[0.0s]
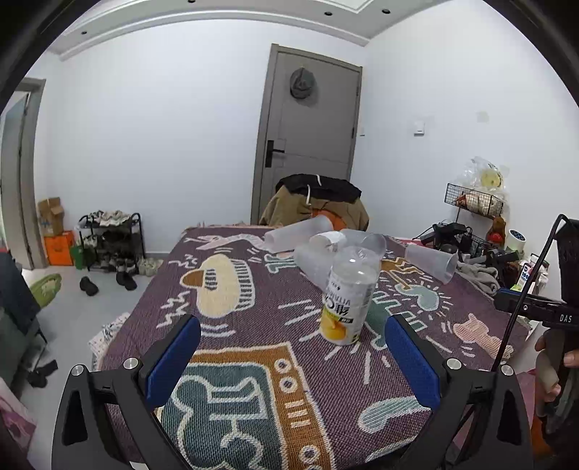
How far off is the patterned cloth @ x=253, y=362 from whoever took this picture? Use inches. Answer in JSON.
{"estimate_in": 9.5}
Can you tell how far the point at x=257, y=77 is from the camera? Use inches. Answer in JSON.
{"estimate_in": 55.5}
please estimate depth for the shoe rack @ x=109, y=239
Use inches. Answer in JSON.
{"estimate_in": 55.3}
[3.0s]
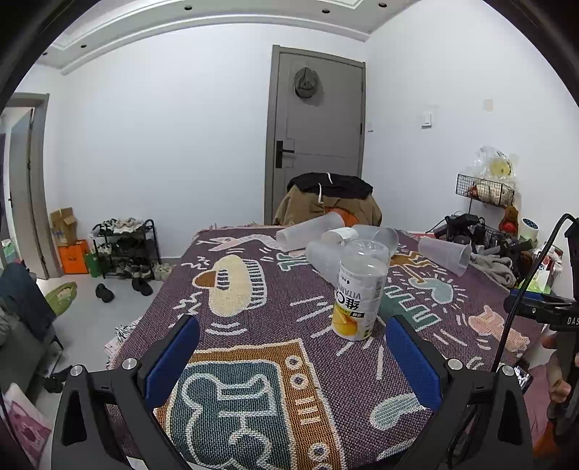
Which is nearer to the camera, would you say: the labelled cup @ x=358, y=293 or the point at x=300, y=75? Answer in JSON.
{"estimate": "labelled cup @ x=358, y=293"}
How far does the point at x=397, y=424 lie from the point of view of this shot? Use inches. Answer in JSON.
{"estimate_in": 6.2}
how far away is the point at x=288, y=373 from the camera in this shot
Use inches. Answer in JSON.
{"estimate_in": 9.0}
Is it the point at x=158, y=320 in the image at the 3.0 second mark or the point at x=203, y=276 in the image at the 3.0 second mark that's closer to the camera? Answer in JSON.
{"estimate": "point at x=158, y=320 in the image at the 3.0 second mark"}
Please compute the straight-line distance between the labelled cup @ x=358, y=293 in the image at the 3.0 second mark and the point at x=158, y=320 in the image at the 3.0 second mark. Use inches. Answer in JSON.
{"estimate_in": 11.4}
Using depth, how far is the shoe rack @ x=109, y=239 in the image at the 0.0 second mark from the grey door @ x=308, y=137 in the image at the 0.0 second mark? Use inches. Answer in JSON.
{"estimate_in": 75.0}
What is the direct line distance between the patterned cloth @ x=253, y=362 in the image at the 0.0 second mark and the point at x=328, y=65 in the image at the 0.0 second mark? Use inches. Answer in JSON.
{"estimate_in": 86.2}
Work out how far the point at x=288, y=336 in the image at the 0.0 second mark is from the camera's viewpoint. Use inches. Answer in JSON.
{"estimate_in": 11.5}
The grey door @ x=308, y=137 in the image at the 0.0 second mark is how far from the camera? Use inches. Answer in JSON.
{"estimate_in": 67.7}
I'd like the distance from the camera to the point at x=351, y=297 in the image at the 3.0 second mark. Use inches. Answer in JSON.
{"estimate_in": 10.1}
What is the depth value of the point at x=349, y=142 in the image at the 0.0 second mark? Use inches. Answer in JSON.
{"estimate_in": 71.4}
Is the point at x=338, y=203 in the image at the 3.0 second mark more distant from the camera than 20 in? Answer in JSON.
{"estimate": true}
